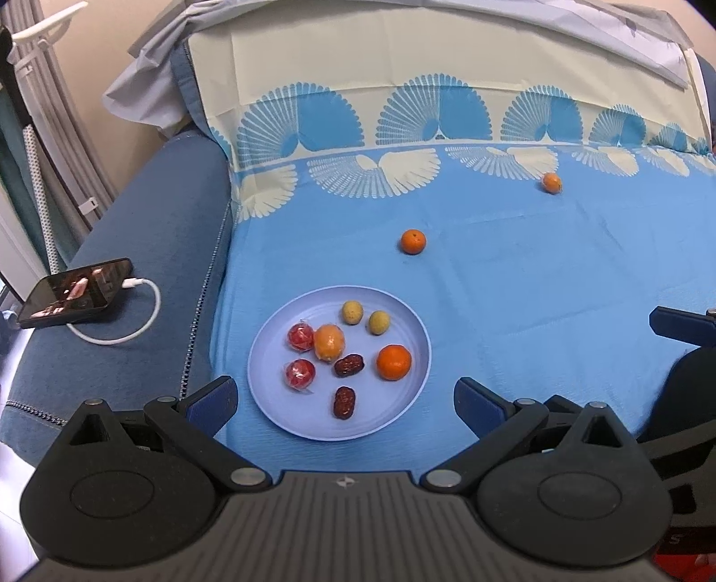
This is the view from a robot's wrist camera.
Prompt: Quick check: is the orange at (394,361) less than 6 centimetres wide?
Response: Yep.

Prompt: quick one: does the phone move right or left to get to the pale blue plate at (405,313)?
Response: right

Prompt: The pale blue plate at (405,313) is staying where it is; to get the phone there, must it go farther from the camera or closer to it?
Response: farther

